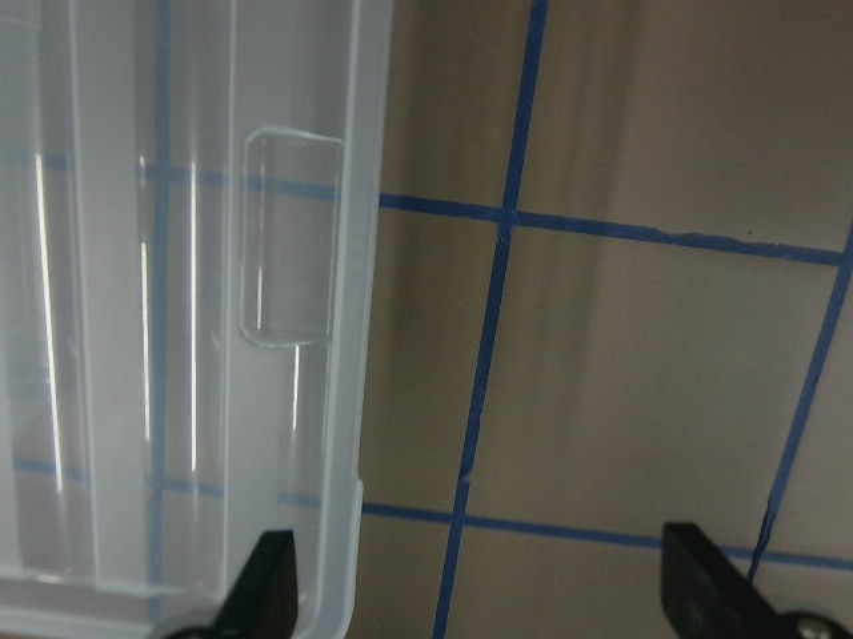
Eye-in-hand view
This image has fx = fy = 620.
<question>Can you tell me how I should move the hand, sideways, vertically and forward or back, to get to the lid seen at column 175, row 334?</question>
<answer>20 cm left / 1 cm up / 30 cm forward.</answer>
